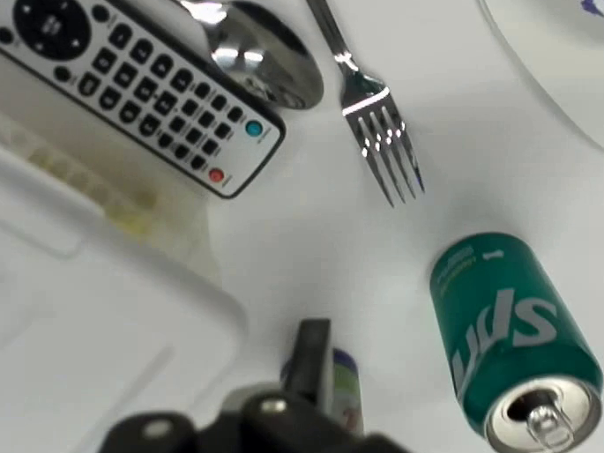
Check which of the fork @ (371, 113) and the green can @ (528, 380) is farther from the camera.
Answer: The fork.
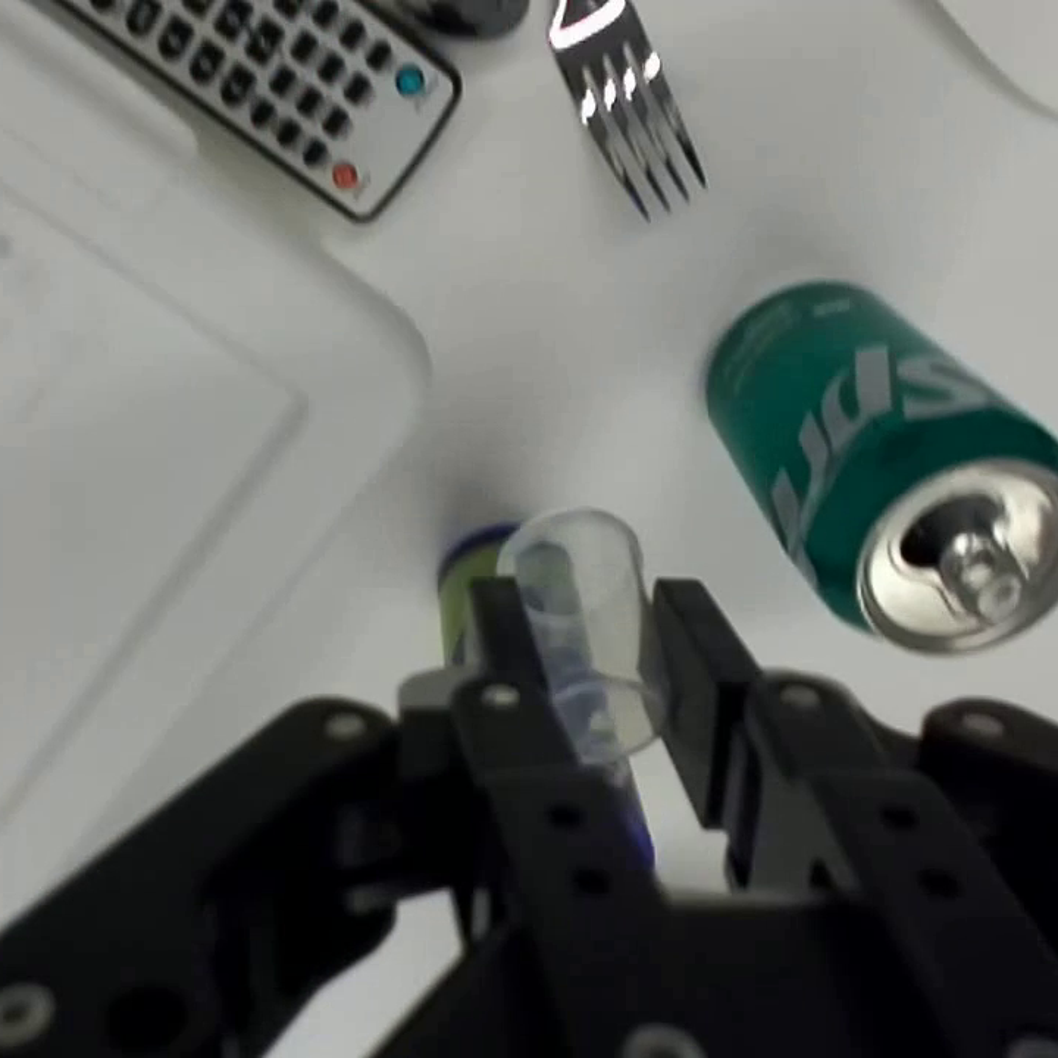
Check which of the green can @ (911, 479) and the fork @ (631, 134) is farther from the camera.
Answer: The fork.
